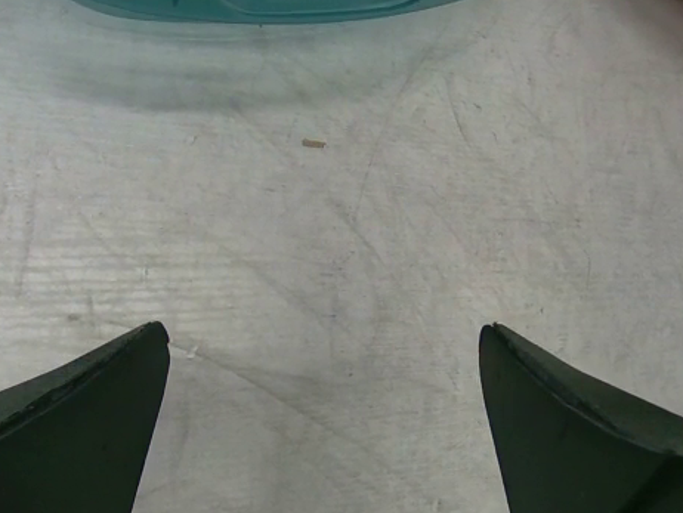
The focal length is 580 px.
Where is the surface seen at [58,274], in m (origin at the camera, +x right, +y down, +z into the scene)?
(-0.107, 0.007, 0.220)

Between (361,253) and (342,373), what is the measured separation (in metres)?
0.05

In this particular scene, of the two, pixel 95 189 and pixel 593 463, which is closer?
pixel 593 463

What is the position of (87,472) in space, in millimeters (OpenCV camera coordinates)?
(-45, 39, 103)

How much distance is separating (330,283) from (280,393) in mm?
52

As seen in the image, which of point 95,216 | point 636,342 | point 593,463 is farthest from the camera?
point 636,342

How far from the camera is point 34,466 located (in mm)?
86

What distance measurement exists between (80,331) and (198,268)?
0.05 metres

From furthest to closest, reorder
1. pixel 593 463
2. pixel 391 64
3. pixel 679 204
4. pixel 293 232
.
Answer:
pixel 679 204
pixel 391 64
pixel 293 232
pixel 593 463

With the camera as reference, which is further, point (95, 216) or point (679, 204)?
point (679, 204)

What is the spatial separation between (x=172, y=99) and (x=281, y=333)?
0.11 metres

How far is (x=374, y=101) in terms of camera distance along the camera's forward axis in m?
0.28

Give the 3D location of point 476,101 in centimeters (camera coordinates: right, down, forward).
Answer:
(6.9, -7.9, 29.6)

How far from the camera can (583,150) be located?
1.033 ft

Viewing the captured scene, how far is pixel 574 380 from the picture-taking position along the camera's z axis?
10.2cm

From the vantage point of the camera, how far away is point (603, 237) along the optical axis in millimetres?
310

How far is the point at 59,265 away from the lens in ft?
0.72

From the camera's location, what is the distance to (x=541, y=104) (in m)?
0.31

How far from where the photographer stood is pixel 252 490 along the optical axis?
23.1 centimetres

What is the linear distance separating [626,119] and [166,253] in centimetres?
26.2

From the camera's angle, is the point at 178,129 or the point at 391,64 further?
the point at 391,64

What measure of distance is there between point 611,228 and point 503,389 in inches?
8.63

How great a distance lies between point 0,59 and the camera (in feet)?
0.74
